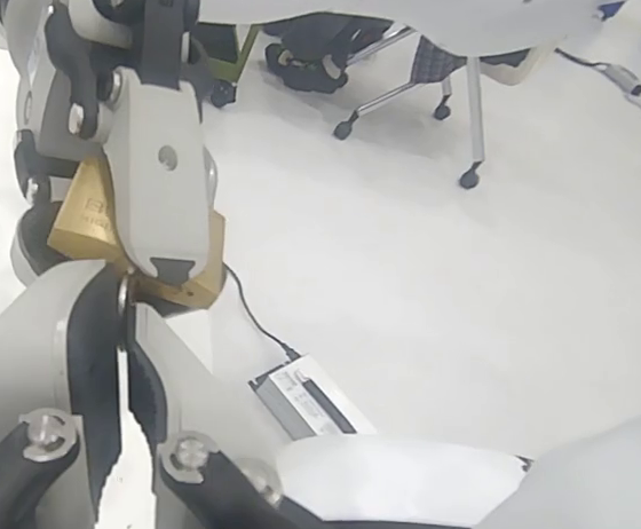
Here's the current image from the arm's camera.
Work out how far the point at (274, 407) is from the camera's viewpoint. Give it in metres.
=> From the lens, the point at (274, 407) is about 1.2 m away.
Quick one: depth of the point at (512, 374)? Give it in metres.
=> The distance from the camera to the point at (512, 374) is 1.7 m.
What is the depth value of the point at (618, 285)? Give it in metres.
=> Seen from the camera, the point at (618, 285) lies at a depth of 2.4 m.
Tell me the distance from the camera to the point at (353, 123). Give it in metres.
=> Looking through the camera, the point at (353, 123) is about 2.2 m away.
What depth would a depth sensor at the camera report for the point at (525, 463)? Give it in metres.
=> The estimated depth of the point at (525, 463) from the camera is 0.9 m.
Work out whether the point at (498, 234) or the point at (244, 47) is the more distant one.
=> Of the point at (498, 234) and the point at (244, 47), the camera is farther from the point at (498, 234).
